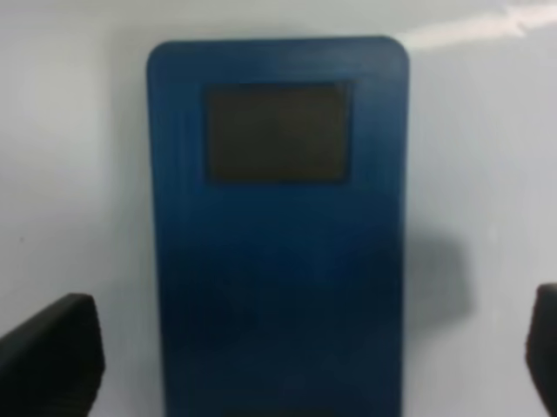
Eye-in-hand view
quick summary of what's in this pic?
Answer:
A dark blue rounded rectangular object with a dark rectangular patch near its top sits against a pale surface, with black gripper tips at the lower left and right edges.
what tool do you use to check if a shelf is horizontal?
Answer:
A spirit level
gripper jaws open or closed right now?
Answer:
Open
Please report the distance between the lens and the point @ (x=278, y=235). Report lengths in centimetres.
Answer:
About 14.2 cm
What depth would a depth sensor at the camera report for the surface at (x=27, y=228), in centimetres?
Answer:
About 15.7 cm
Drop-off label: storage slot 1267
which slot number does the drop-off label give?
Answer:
The drop-off label gives slot 1267.
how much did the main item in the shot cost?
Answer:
I can't tell its price from a photo.
